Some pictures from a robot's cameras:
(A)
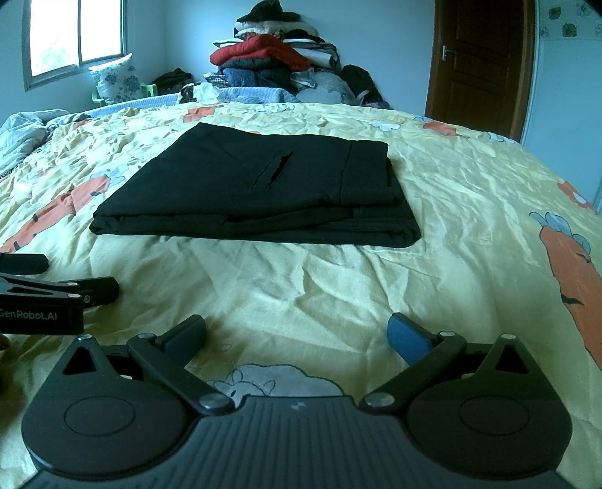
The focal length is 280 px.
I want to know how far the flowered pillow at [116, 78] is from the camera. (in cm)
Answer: approx. 158.6 cm
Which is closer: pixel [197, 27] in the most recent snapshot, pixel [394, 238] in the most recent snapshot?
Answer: pixel [394, 238] in the most recent snapshot
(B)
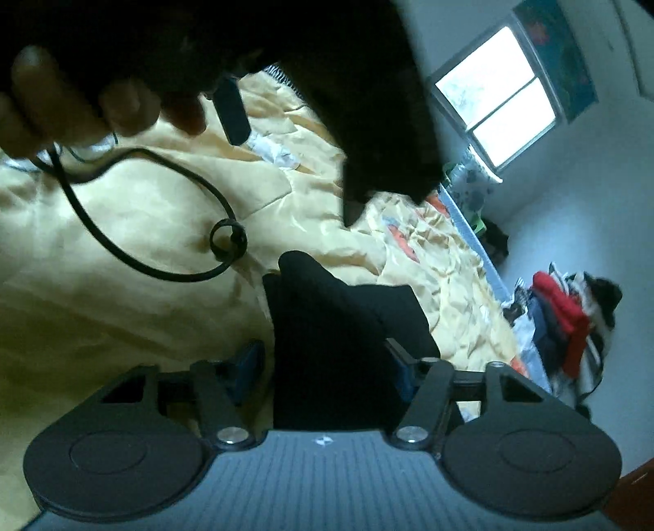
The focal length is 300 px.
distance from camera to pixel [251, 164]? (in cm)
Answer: approx. 26.4 cm
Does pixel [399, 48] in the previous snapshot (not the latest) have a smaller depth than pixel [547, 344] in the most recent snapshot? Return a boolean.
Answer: false
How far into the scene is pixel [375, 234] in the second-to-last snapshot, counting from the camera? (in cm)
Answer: approx. 19.8 cm
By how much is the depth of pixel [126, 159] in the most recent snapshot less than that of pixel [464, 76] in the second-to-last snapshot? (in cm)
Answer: 150.7 cm
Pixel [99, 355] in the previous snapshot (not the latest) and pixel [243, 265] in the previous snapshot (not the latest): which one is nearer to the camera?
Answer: pixel [99, 355] in the previous snapshot (not the latest)
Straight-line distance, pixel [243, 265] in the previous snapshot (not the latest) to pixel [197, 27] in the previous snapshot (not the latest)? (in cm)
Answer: approx. 304.7 cm
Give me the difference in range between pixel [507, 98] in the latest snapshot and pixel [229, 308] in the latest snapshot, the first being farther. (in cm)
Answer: approx. 168.8 cm
